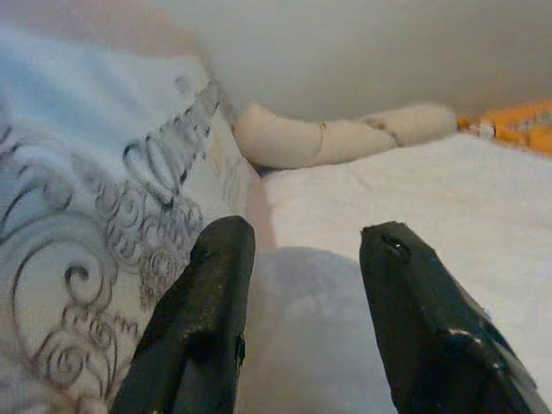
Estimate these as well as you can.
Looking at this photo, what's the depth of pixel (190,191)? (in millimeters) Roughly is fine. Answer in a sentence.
In camera coordinates, pixel (190,191) has a depth of 356 millimetres.
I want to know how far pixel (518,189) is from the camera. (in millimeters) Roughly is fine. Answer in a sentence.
The depth of pixel (518,189) is 747 millimetres.
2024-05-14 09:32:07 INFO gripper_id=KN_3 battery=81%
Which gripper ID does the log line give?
KN_3
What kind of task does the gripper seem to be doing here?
Possibly arranging soft bedding items
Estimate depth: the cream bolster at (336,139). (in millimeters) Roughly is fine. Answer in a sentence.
The camera is separated from the cream bolster at (336,139) by 1069 millimetres.
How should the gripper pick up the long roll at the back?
Grip it gently around the middle and lift slowly so that it stays balanced.
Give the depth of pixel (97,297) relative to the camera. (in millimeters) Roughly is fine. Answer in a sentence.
The camera is separated from pixel (97,297) by 156 millimetres.
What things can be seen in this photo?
There are two black gripper fingers, a pale item with dark scroll patterns, a long cream roll, a white surface, a rounded greyish shape and something orange with a pattern.
